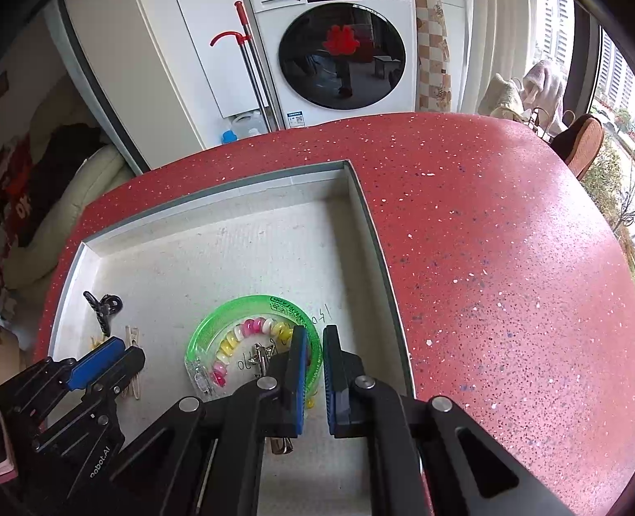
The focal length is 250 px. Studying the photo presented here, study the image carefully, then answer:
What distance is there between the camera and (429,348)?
0.424ft

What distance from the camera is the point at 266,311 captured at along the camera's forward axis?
0.142 metres

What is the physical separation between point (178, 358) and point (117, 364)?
4.5 cm

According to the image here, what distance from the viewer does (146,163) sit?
2.558ft

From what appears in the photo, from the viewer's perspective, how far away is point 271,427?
60 millimetres

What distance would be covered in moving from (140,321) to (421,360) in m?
0.205

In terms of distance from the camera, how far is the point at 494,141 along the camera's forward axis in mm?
230

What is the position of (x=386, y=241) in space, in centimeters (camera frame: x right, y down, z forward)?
(4.9, -1.2, 17.3)

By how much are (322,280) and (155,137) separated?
0.914 metres

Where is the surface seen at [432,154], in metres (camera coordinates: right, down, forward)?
(0.117, -0.107, 0.223)

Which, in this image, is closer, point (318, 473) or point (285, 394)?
point (285, 394)

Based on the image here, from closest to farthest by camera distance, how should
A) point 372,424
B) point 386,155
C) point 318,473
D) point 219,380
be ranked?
1. point 372,424
2. point 318,473
3. point 219,380
4. point 386,155

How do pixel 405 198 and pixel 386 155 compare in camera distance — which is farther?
pixel 386 155

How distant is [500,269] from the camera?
147mm

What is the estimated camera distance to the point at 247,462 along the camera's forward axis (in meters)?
0.042

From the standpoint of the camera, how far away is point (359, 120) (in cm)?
27.4

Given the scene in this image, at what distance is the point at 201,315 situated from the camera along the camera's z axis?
0.515ft

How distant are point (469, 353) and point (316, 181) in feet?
0.519

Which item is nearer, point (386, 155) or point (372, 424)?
point (372, 424)

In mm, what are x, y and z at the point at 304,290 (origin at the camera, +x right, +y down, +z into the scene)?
(-8, 20, 157)

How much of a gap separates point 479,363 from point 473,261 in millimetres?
71

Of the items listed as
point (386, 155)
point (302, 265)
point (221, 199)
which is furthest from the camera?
point (386, 155)

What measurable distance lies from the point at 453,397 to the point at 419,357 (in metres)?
0.033
